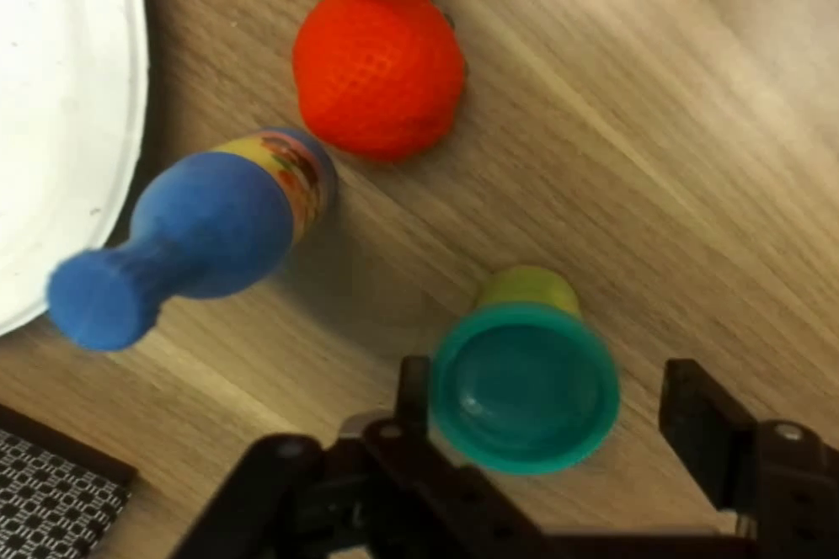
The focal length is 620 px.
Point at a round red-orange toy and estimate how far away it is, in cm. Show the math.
Position in the image: (378, 55)
Edges: (296, 80), (464, 80)
Size in the image = 464 - 296 = 168 px
Physical size ≈ 4.3 cm
Depth = focal length · physical size / size in the image = 620 · 4.3 / 168 = 15.9 cm
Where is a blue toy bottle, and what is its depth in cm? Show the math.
Position in the image: (232, 204)
Edges: (152, 181), (227, 294)
Size in the image = √((227 - 152)² + (294 - 181)²) = 136 px
Physical size ≈ 2.9 cm
Depth = focal length · physical size / size in the image = 620 · 2.9 / 136 = 13.2 cm
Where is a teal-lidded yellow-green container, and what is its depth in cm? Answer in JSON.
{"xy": [524, 388], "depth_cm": 16.8}
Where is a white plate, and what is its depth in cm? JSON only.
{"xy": [18, 70], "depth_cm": 19.1}
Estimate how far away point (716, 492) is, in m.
0.136
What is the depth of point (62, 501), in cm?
22.1
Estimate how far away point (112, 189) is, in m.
0.183
